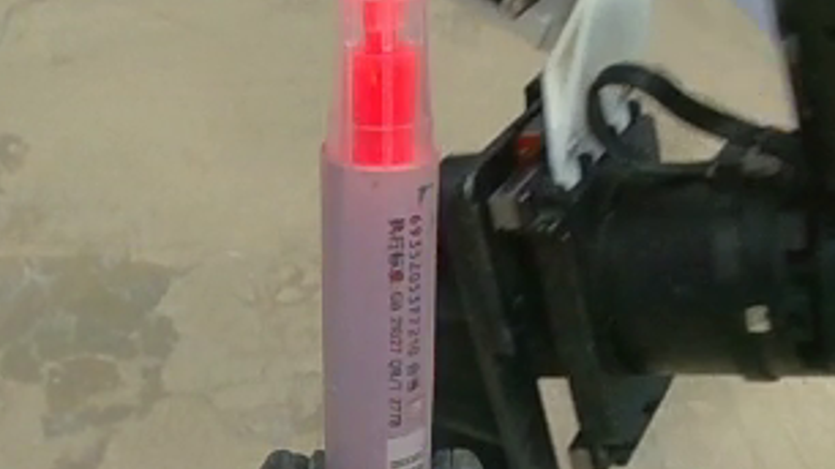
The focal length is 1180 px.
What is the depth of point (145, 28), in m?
0.56
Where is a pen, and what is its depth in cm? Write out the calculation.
Pixel: (377, 159)
Opposite edges: (323, 323), (429, 323)
Size in pixels = 429 - 323 = 106 px
Actual size: about 1.0 cm
Depth = focal length * actual size / size in pixels = 1180 * 1.0 / 106 = 11.1 cm
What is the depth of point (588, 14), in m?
0.28
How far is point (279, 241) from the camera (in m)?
0.50
